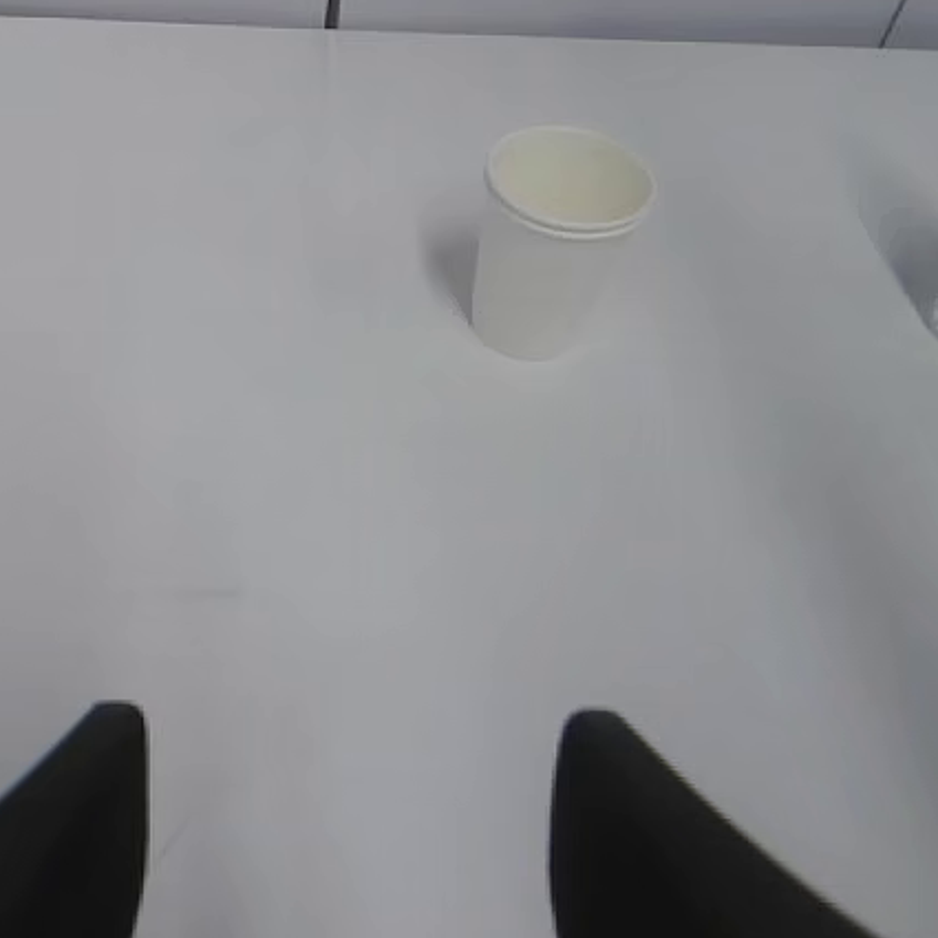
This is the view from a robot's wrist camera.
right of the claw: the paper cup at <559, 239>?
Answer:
Yep.
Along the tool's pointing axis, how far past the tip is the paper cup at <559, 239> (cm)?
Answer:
34.1 centimeters.
